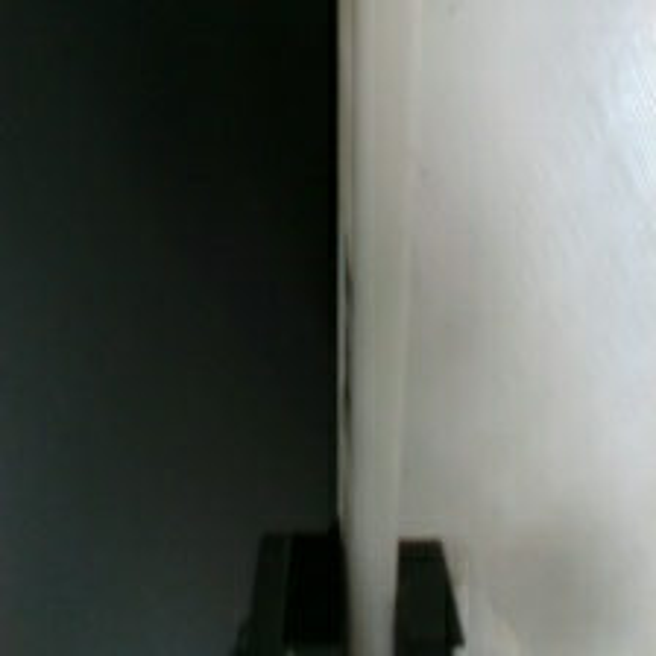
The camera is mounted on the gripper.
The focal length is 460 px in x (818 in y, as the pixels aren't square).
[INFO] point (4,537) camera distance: 4.5 inches.
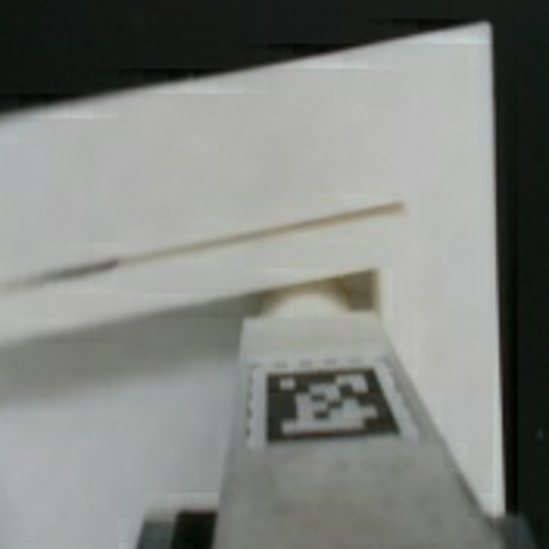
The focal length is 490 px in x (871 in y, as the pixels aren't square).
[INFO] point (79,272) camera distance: 4.7 inches.
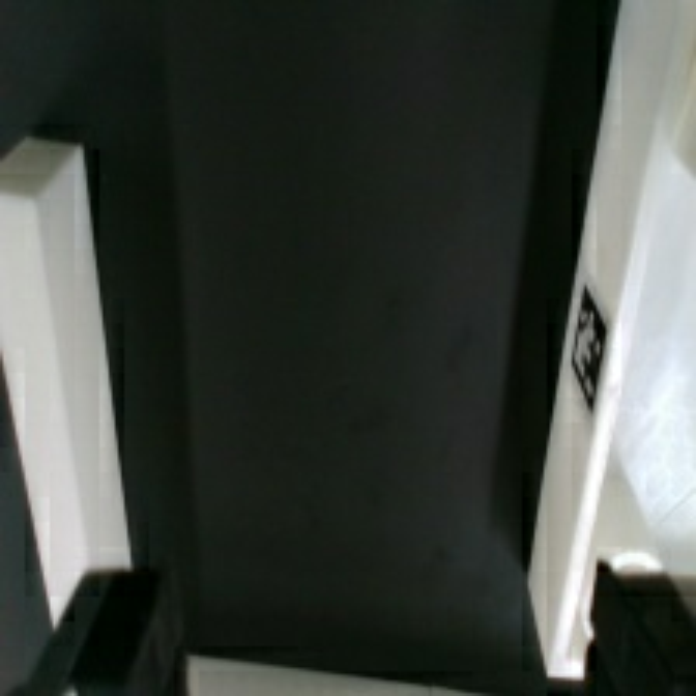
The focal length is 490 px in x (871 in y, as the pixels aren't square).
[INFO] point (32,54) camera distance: 6.8 inches.
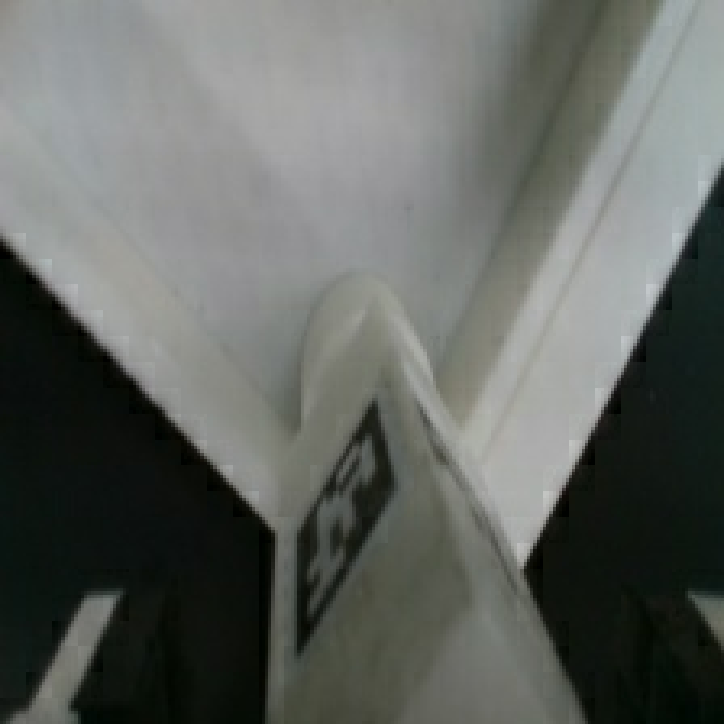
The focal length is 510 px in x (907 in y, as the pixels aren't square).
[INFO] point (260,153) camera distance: 5.3 inches.
